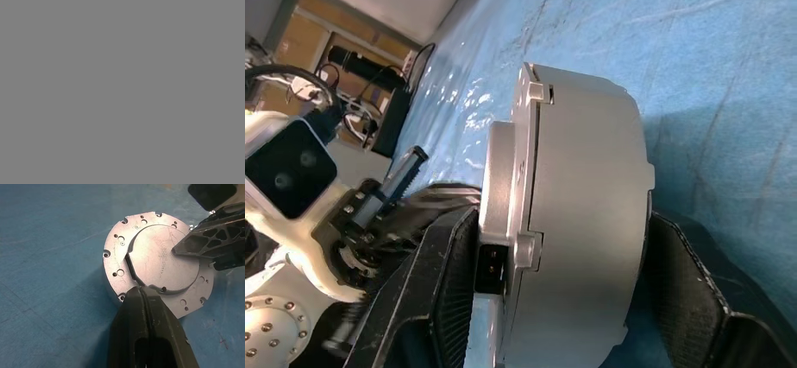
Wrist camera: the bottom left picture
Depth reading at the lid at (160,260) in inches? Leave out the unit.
5

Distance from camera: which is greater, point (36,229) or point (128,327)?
point (36,229)

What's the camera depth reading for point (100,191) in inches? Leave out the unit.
13

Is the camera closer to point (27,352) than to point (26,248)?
Yes.

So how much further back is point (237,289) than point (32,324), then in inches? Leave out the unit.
3

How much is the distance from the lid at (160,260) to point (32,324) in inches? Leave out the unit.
4

